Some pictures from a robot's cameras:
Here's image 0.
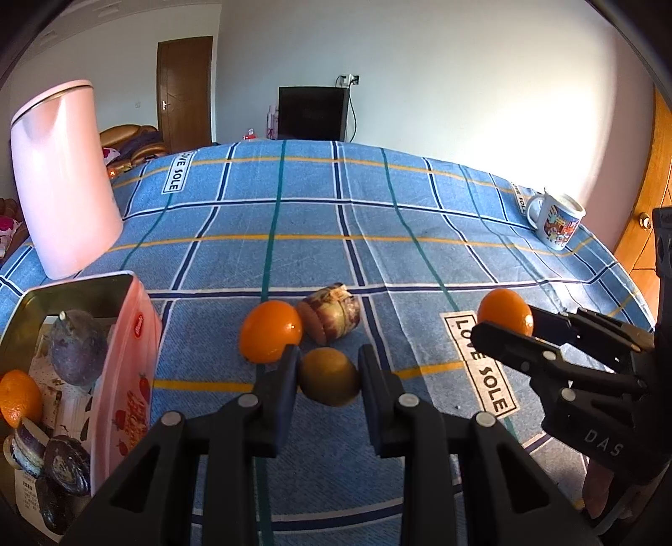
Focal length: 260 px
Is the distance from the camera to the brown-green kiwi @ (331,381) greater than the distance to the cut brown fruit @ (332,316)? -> No.
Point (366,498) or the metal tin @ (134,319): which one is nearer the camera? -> Point (366,498).
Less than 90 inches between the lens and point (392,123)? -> Yes.
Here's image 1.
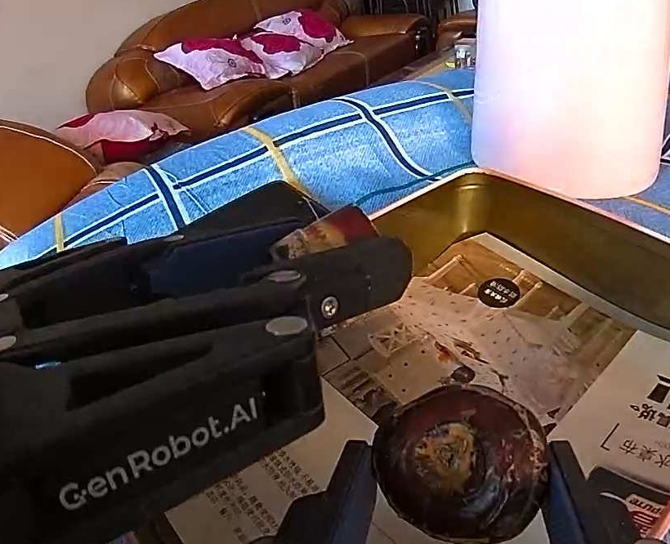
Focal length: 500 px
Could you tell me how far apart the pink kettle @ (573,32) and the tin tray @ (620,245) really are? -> 5.4 inches.
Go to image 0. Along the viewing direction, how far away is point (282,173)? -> 12.6 inches.
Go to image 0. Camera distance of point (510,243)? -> 12.0 inches.
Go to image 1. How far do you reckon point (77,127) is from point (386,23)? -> 96.3 inches.
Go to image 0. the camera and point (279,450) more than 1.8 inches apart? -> Yes.
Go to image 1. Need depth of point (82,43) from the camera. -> 82.0 inches.
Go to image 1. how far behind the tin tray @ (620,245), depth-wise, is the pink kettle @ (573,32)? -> 2.2 inches.
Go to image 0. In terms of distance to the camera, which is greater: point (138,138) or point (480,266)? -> Point (138,138).
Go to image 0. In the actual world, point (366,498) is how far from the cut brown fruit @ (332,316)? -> 4.1 inches.
